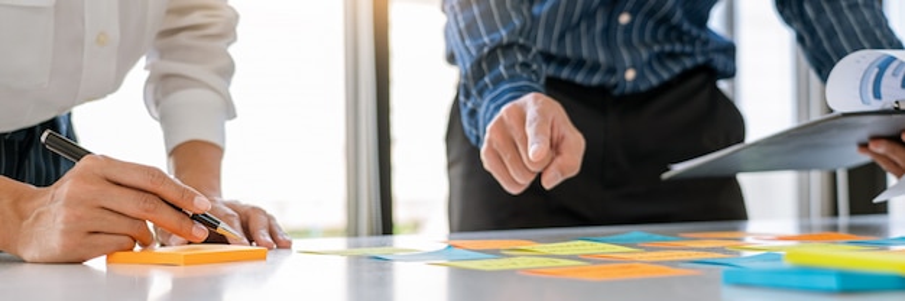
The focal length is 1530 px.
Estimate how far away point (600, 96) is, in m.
1.328
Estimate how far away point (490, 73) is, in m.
1.278
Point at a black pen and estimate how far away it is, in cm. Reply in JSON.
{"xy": [81, 152], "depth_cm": 92.0}
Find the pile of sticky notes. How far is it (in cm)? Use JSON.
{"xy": [190, 255], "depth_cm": 83.7}
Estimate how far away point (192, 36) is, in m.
1.197
